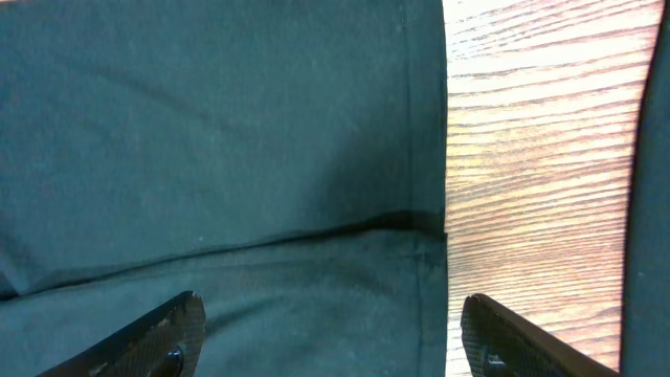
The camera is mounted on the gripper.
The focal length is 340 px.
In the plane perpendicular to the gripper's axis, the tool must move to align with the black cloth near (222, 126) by 7.1 cm left and 1.6 cm up.
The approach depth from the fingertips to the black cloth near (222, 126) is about 14.2 cm.
